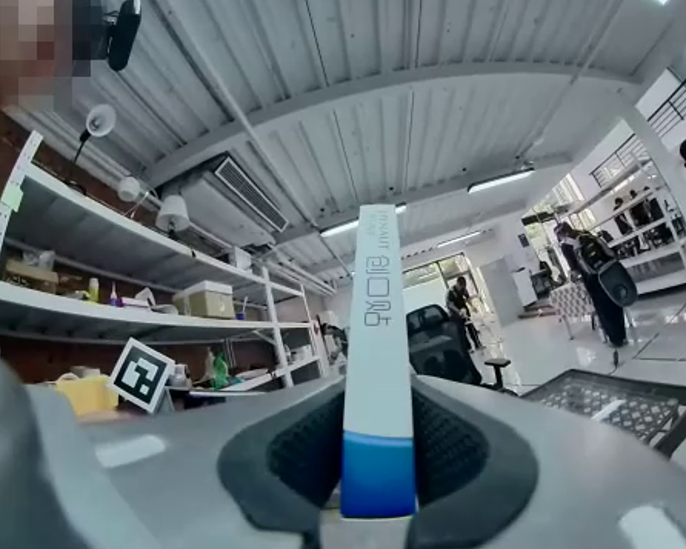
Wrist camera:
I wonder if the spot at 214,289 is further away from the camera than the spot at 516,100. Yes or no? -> no
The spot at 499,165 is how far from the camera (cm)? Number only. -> 294
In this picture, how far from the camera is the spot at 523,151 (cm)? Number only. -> 262
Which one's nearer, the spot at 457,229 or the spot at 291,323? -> spot at 291,323
